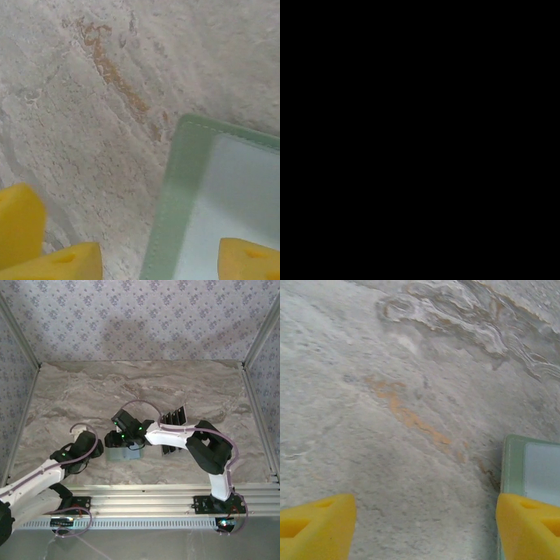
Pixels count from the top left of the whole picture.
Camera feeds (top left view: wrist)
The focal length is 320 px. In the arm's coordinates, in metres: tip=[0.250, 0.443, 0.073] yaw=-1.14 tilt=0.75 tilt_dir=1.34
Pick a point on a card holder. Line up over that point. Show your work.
Card holder: at (261, 191)
Spot straight below the gripper: (233, 215)
Gap right in the picture ≈ 0.013 m
Gap up in the picture ≈ 0.011 m
Picture right, in the arm's axes = (cos(yaw), sin(yaw)) = (cos(-1.14), sin(-1.14)) = (0.418, -0.909)
Picture up, in the arm's axes = (-sin(yaw), cos(yaw)) = (0.909, 0.418)
Move = gap right · picture right + gap up · picture up = 0.013 · (0.418, -0.909) + 0.011 · (0.909, 0.418) = (0.015, -0.007) m
Goal = tip + move = (0.250, 0.443) + (0.015, -0.007) = (0.265, 0.436) m
Distance to move = √(0.015² + (-0.007)²) = 0.017 m
Already lined up (within 0.02 m)? 0.017 < 0.02, so yes
